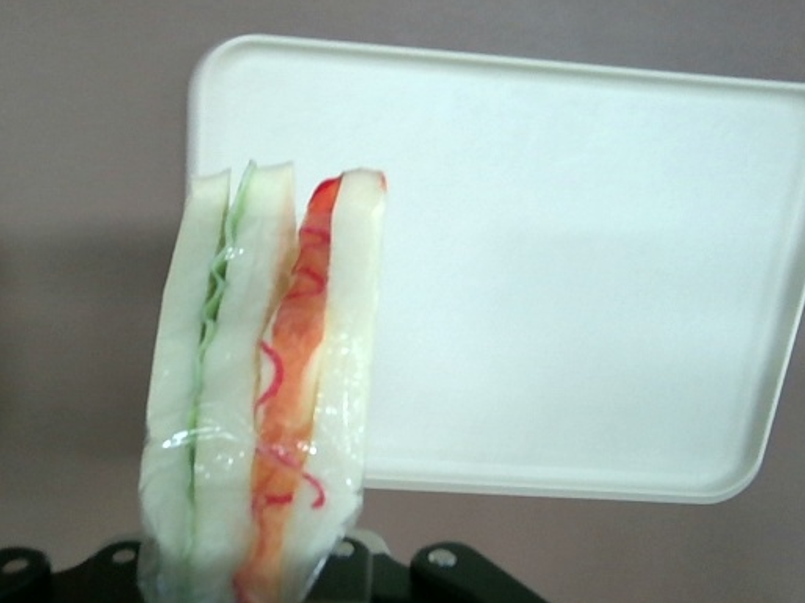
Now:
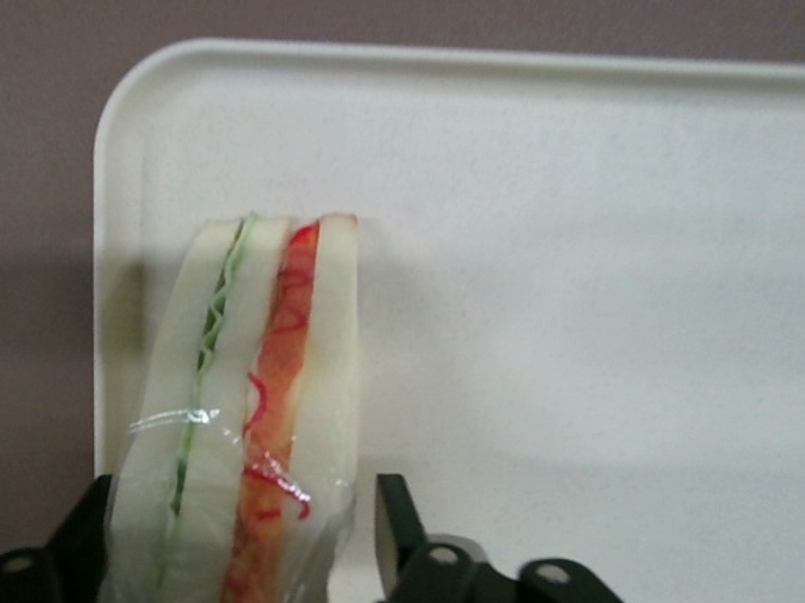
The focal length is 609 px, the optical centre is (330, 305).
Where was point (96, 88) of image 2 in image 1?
[184, 57]
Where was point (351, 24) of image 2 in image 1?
[327, 28]
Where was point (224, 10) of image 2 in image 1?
[258, 16]
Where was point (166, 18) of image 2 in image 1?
[225, 19]
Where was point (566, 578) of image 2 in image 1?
on the gripper
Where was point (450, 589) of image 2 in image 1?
on the gripper
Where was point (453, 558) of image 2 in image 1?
on the gripper
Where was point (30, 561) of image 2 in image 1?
on the gripper
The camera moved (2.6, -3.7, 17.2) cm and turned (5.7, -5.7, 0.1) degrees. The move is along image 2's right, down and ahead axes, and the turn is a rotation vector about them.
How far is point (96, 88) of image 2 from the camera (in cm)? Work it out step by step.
Same point in image 1: (184, 57)
Lens distortion: small
With the camera's turn undone = (184, 57) rotated by (-5.7, 5.7, -0.1) degrees = (250, 129)
Shift in x = 250 - 96 = 154 px
Pixels from centre = 250 - 330 = -80 px
Depth = (focal length * move right - pixels from centre * move ahead) / shift = (609 * 2.6 - (-80) * 17.2) / 154 = (1583.4 - (-1376)) / 154 = 2959.4 / 154 = 19.2 cm
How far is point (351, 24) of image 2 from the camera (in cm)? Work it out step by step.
Same point in image 1: (327, 28)
Lens distortion: small
With the camera's turn undone = (327, 28) rotated by (-5.7, 5.7, -0.1) degrees = (386, 97)
Shift in y = 97 - 24 = 73 px
Pixels from centre = 97 - 305 = -208 px
Depth = (focal length * move down - pixels from centre * move ahead) / shift = (609 * (-3.7) - (-208) * 17.2) / 73 = (-2253.3 - (-3577.6)) / 73 = 1324.3 / 73 = 18.1 cm
